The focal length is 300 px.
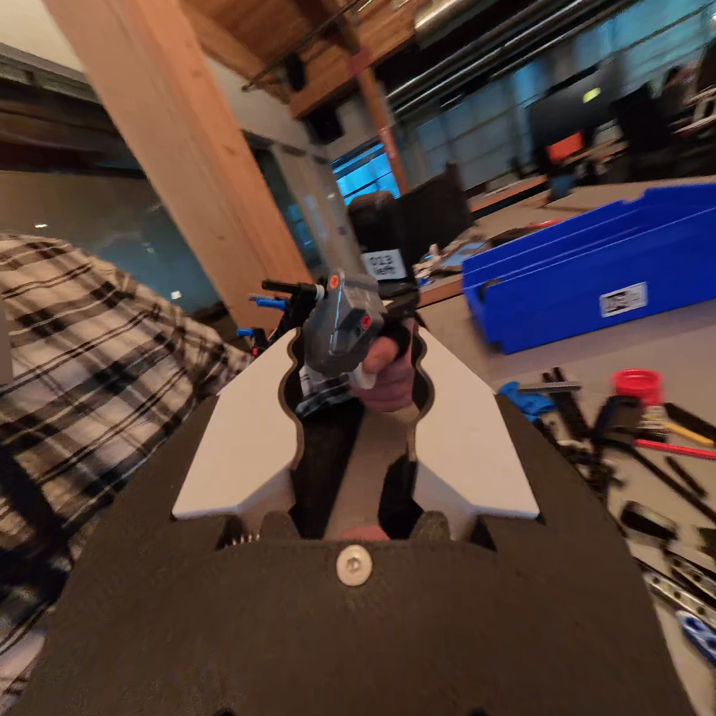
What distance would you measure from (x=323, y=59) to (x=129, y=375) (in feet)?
18.894

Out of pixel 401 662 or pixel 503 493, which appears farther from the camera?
pixel 503 493

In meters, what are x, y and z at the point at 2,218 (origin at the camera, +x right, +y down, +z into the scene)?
(-1.761, -0.690, 1.487)

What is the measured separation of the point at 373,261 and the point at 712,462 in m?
0.287

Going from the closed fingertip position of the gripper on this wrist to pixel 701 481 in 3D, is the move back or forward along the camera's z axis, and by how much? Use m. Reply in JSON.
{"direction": "forward", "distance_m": 0.036}

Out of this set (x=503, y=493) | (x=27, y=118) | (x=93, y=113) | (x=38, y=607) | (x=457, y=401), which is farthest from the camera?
(x=93, y=113)

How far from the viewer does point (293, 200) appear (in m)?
4.214

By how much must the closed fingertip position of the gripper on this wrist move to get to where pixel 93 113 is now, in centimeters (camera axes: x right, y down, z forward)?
(-173.8, -159.3, 182.3)

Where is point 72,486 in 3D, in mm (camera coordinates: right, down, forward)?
(-213, 96, 225)

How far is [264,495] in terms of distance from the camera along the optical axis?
0.213 feet

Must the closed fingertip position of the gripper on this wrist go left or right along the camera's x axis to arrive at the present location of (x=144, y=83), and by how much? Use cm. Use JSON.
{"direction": "left", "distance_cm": 40.2}

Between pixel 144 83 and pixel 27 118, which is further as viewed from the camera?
pixel 27 118

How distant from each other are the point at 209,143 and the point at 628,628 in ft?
2.634

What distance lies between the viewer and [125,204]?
6.704ft

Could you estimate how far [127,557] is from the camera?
54 mm

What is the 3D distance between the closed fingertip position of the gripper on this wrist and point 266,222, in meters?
0.675

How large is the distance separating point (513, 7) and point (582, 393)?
628.1cm

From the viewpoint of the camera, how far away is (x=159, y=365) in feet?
1.082

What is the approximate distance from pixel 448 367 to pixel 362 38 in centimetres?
583.1

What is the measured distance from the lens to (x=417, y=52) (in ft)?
15.036

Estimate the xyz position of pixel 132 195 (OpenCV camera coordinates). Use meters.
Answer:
(-1.571, -1.132, 2.093)

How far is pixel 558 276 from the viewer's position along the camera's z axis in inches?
13.30

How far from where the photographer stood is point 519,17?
13.294 feet

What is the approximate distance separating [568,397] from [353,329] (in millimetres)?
249

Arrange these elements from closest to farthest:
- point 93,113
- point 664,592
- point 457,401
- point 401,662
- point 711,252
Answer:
point 401,662 < point 457,401 < point 664,592 < point 711,252 < point 93,113

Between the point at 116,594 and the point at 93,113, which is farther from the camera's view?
the point at 93,113

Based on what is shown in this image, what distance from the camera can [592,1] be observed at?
410.4 cm
